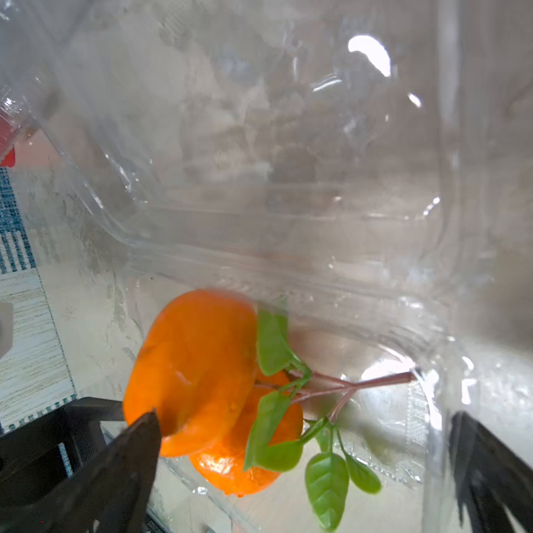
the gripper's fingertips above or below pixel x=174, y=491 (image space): Above
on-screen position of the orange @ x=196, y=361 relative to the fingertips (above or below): Above
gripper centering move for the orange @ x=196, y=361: Left by 1.6 inches, up by 0.3 inches
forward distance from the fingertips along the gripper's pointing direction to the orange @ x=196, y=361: 0.9 inches
